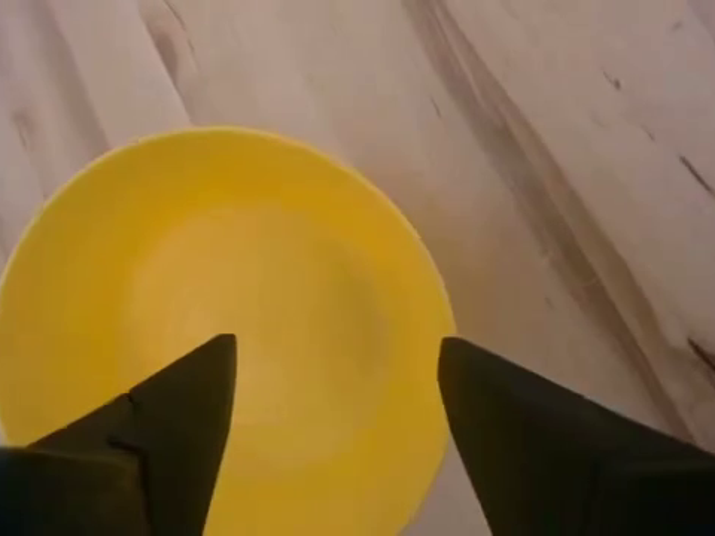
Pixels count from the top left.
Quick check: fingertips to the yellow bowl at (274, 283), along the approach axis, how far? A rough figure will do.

0.06 meters

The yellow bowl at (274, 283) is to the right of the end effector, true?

No

